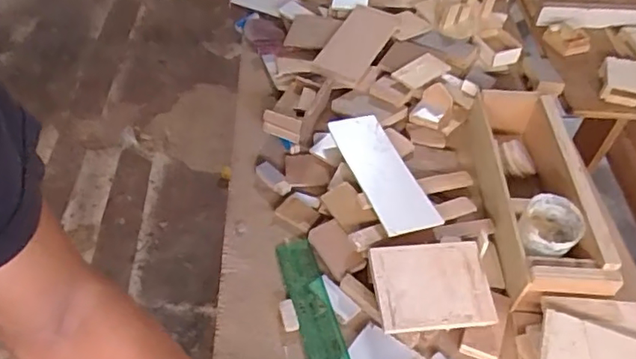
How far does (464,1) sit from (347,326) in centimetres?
61.8

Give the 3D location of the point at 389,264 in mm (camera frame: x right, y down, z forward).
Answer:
(83, 99, 641)

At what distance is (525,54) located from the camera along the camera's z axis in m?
0.960

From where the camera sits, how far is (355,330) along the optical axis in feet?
2.081

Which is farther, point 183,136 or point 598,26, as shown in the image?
point 183,136

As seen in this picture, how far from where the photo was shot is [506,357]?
631 millimetres

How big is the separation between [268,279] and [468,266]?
23.7 cm

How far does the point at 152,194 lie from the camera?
5.534 ft

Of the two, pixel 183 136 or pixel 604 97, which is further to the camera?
pixel 183 136

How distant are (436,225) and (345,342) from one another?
0.184 meters

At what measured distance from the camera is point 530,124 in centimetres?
81.8

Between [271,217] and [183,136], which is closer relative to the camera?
[271,217]

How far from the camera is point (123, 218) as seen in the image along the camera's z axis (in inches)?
63.10

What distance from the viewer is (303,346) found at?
2.021 ft

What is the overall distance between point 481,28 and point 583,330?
620 millimetres

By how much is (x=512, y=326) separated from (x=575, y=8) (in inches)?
25.75

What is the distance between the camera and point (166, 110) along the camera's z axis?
6.371ft

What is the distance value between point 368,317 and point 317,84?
379 mm

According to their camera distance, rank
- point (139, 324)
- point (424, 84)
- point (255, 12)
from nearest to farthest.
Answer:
point (139, 324) → point (424, 84) → point (255, 12)

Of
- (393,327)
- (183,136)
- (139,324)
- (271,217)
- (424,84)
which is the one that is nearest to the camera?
(139,324)

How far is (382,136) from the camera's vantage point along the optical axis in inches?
31.29

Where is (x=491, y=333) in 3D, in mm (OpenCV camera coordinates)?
(191, 169, 614)

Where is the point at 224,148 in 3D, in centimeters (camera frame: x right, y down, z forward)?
(-31.9, -10.7, 184.9)
